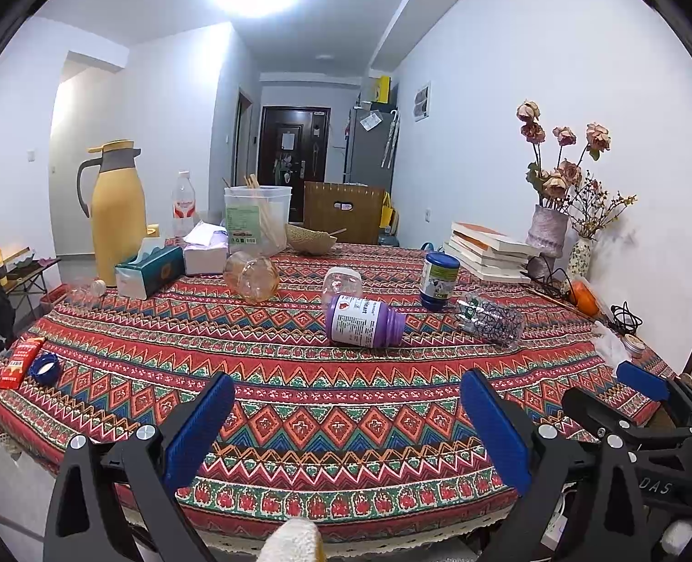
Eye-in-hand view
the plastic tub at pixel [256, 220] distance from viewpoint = 66.1 centimeters.
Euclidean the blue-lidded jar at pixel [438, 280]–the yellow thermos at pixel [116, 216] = 62.4 centimeters.
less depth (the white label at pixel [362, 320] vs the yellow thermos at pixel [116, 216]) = The white label.
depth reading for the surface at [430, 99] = 193.8 centimeters.
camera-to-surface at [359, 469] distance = 19.7 centimeters.
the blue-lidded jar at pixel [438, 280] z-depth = 45.7 centimeters.
